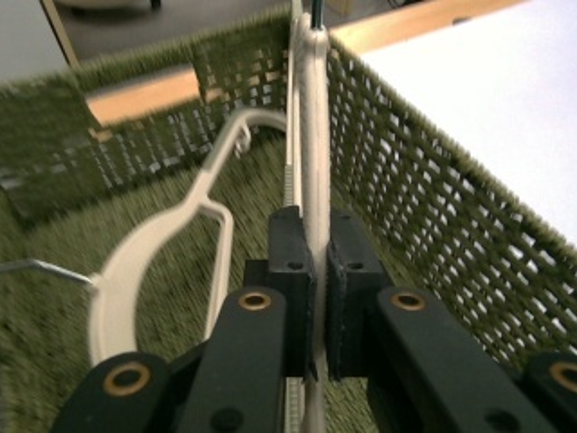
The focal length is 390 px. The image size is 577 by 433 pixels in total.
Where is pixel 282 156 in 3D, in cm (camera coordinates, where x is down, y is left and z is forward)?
(-5.6, 0.6, 36.3)

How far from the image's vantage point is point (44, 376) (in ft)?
0.73

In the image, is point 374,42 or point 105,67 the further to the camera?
point 374,42

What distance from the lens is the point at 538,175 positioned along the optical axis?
380 mm

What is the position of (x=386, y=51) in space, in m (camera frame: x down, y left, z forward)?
(-0.207, -0.123, 0.496)

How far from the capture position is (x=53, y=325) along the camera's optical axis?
0.857ft

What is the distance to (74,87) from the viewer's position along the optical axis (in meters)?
0.25

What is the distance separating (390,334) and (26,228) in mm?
325

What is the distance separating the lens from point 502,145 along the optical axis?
15.87 inches

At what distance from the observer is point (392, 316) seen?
0.224 ft

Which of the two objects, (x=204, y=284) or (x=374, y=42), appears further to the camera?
(x=374, y=42)

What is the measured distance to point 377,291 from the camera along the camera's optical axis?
79mm

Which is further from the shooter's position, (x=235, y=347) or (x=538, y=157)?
(x=538, y=157)

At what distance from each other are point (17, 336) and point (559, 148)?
48.4 centimetres

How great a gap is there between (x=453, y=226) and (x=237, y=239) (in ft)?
0.51

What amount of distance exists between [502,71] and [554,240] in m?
0.37

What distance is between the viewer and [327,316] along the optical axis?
8.7cm
